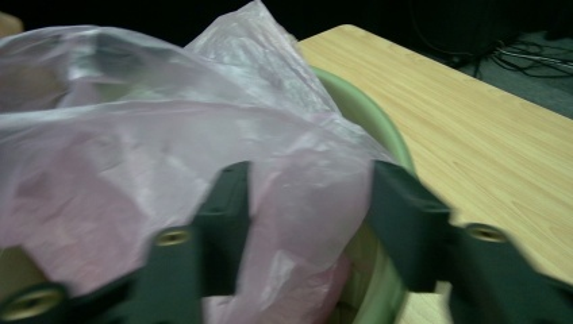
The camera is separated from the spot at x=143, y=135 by 14.6 cm.
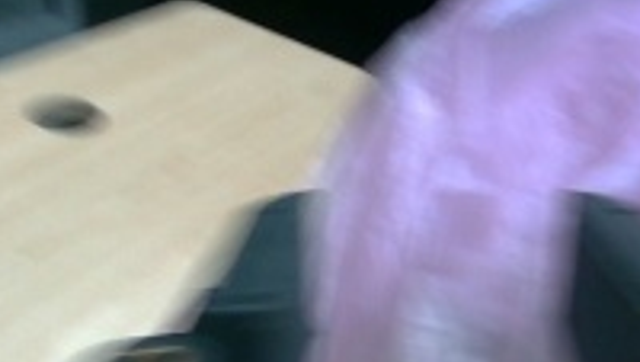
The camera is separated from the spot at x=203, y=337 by 7.7 cm.
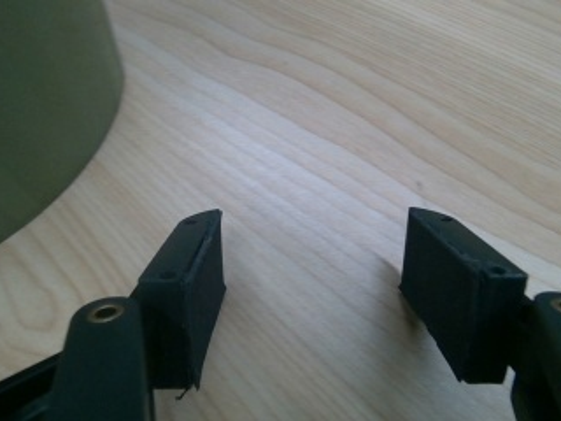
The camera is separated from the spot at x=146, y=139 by 13.7 cm.
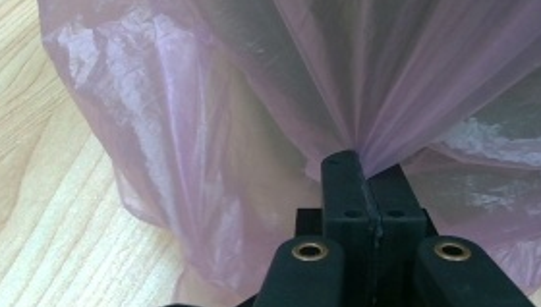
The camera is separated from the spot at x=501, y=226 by 13.8 cm.
